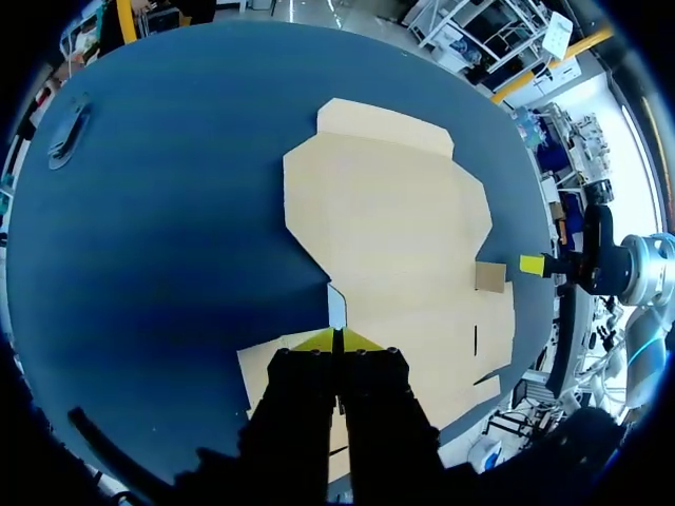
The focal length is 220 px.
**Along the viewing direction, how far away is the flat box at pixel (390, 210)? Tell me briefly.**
Close to 207 mm.

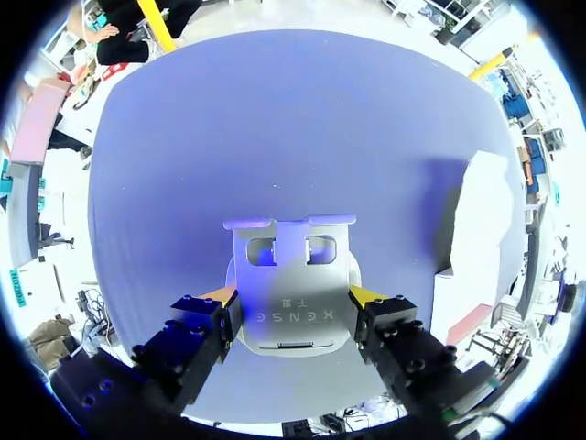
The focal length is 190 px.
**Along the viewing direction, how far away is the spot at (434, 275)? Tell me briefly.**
Close to 233 mm.

